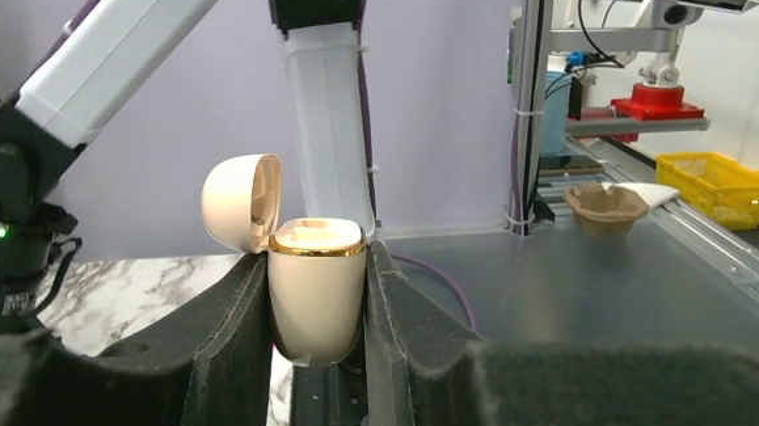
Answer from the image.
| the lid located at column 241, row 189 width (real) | 20 mm. |
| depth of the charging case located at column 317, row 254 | 119 mm. |
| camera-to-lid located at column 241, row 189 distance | 125 mm. |
